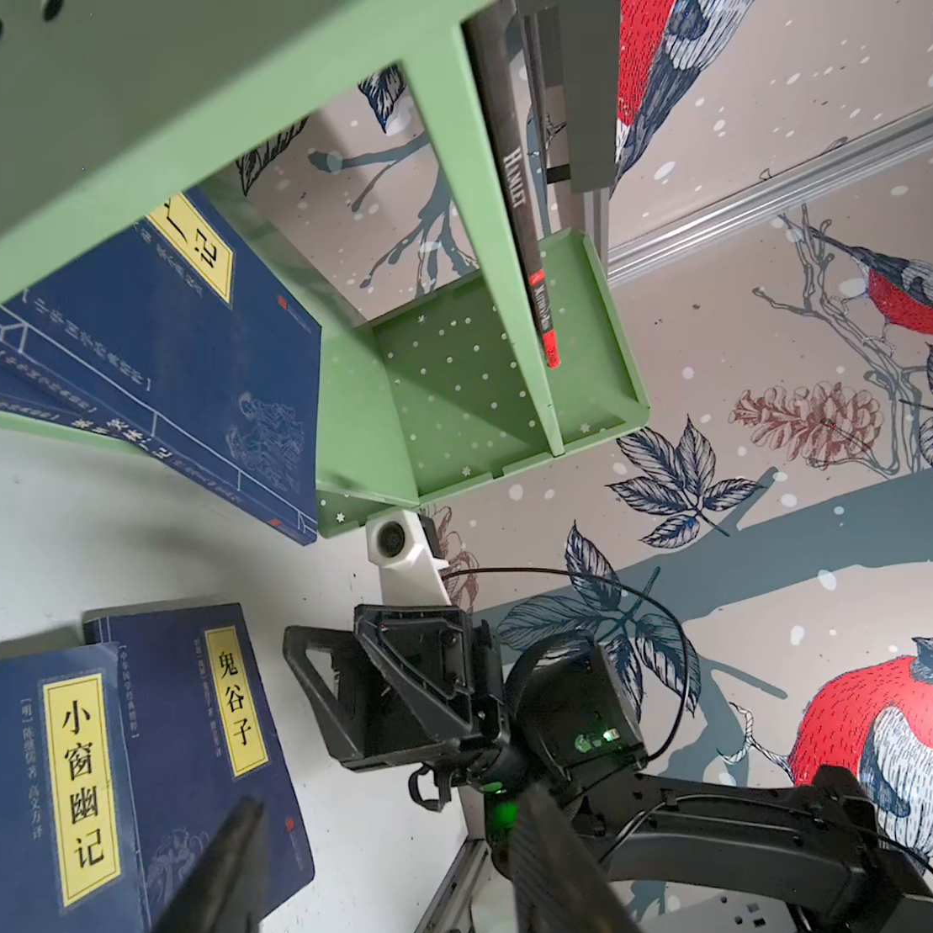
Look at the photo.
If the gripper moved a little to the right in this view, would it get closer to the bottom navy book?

no

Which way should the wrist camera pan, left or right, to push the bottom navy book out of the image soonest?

right

